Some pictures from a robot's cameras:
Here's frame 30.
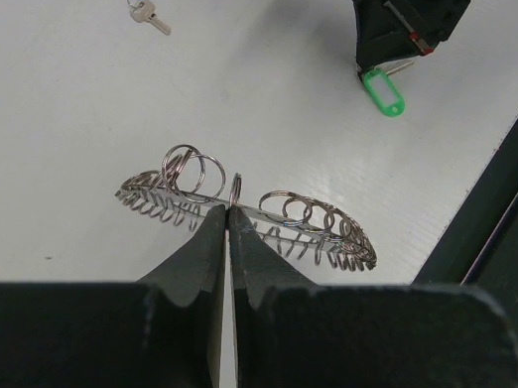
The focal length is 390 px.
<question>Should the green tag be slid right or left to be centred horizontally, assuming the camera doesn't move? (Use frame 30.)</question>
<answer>Left</answer>
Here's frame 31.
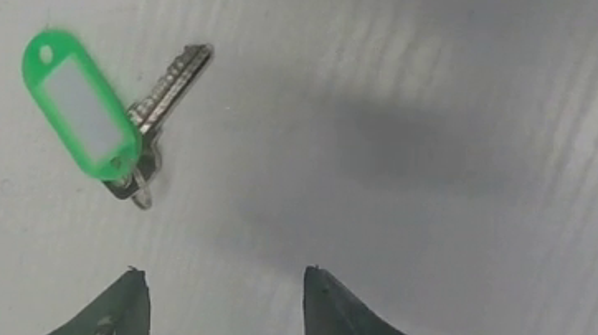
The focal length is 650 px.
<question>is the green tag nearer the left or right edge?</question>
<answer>Left</answer>
